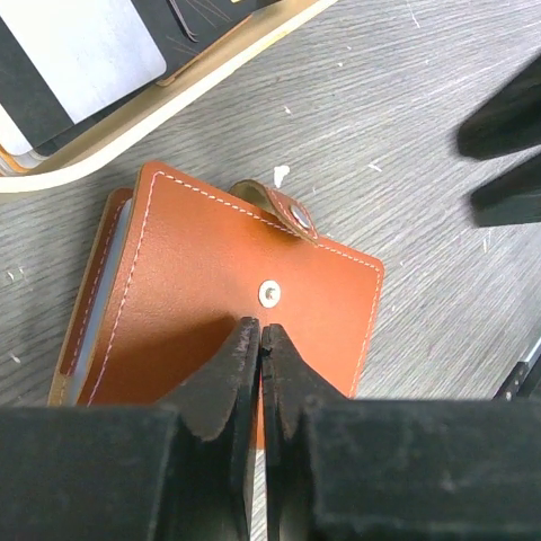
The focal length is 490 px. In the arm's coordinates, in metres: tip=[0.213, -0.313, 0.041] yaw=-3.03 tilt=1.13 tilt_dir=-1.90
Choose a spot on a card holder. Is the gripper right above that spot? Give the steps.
Card holder: at (211, 258)
Where the gripper would land: (204, 329)
Error right in the image ≈ -0.018 m
Error up in the image ≈ 0.021 m
Image right, in the arm's axes = (cos(yaw), sin(yaw)) = (cos(-3.03), sin(-3.03)) = (-0.994, -0.111)
Image up, in the arm's axes = (-sin(yaw), cos(yaw)) = (0.111, -0.994)
Move = error right * image right + error up * image up = -0.018 * (-0.994, -0.111) + 0.021 * (0.111, -0.994) = (0.020, -0.019) m
New position = tip + move = (0.213, -0.313) + (0.020, -0.019) = (0.233, -0.332) m
Length of the move = sqrt(0.020^2 + (-0.019)^2) = 0.028 m
Lined up (within 0.02 m)? 0.028 >= 0.02, so no
